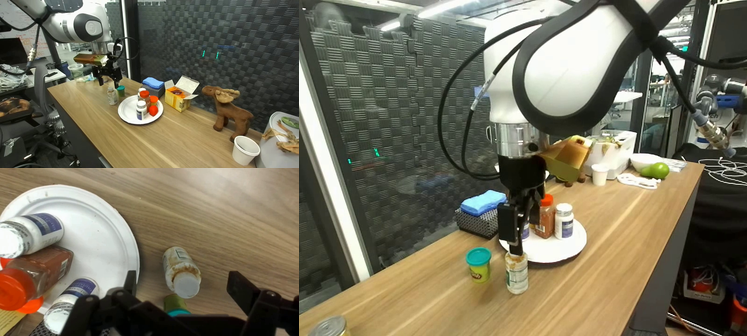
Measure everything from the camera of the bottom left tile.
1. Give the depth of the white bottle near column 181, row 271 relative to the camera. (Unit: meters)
0.192
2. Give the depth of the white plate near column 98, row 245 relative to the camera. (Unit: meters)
0.267
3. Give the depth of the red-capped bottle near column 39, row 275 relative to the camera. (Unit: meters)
0.196
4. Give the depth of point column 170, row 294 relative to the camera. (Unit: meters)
0.291
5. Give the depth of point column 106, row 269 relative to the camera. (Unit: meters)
0.279
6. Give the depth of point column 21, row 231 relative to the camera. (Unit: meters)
0.183
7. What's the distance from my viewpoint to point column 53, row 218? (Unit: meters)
0.243
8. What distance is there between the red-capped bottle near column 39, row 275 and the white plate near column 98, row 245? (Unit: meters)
0.092
